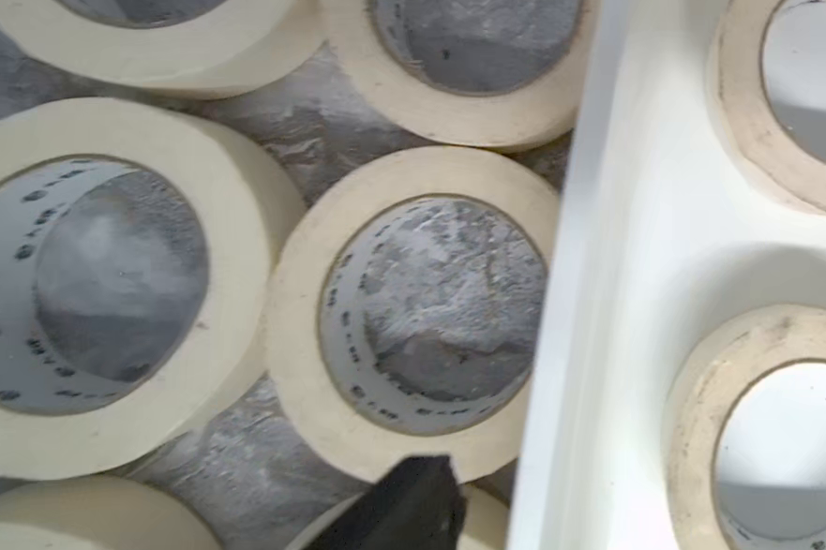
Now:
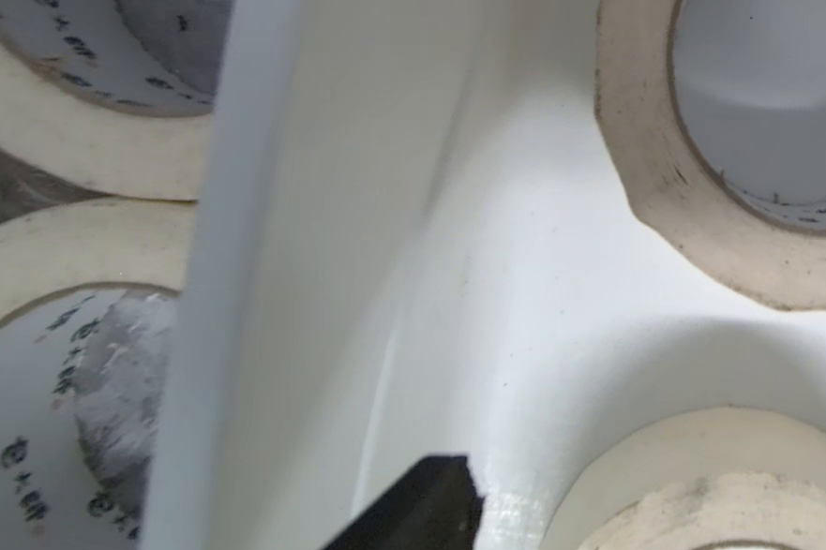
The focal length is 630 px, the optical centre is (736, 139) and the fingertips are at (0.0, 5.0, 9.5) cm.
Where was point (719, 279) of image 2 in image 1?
[791, 197]
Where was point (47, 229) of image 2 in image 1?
[406, 161]
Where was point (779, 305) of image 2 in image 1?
out of view
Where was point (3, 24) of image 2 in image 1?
[387, 44]
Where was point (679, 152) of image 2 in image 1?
[768, 118]
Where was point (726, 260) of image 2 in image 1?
[796, 182]
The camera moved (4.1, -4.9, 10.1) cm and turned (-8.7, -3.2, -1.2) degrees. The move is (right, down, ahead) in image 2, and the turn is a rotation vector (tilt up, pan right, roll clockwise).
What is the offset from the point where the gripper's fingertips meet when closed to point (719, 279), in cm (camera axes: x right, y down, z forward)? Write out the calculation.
Same point in image 1: (791, 197)
Lens distortion: small
With the camera's turn undone = (791, 197) rotated by (8.7, 3.2, 1.2) degrees = (826, 103)
Parallax in y = 103 - 279 = -176 px
Pixels from centre = 103 - 139 = -36 px
Depth = (focal length · move down - pixels from centre · move ahead) / parallax = (630 · (-4.9) - (-36) · 10.1) / (-176) = (-3087 - (-363.6)) / (-176) = -2723.4 / (-176) = 15.5 cm
Right of the camera ≈ -0.4 cm
Down from the camera ≈ 3.2 cm
From the fingertips = (right, down, depth) - fingertips = (-0.4, 3.2, 15.5) - (0.0, 5.0, 9.5) = (-0.4, -1.8, 6.0) cm
If I closed now, would that point be between the fingertips? no
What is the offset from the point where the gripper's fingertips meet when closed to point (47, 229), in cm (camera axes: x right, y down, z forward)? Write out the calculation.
Same point in image 1: (406, 161)
Lens distortion: small
With the camera's turn undone = (406, 161) rotated by (8.7, 3.2, 1.2) degrees = (448, 59)
Parallax in x = 448 - 47 = 401 px
Pixels from centre = 448 - 736 = -288 px
Depth = (focal length · move right - pixels from centre · move ahead) / parallax = (630 · 4.1 - (-288) · 10.1) / 401 = (2583 - (-2908.8)) / 401 = 5491.8 / 401 = 13.7 cm
Right of the camera = (x - centre x) · depth / focal length = (47 - 736) · 13.7 / 630 = -15.0 cm
Down from the camera = (y - centre y) · depth / focal length = (229 - 139) · 13.7 / 630 = 2.0 cm
From the fingertips = (right, down, depth) - fingertips = (-15.0, 2.0, 13.7) - (0.0, 5.0, 9.5) = (-15.0, -3.0, 4.2) cm
If I closed now, would that point be between the fingertips? no
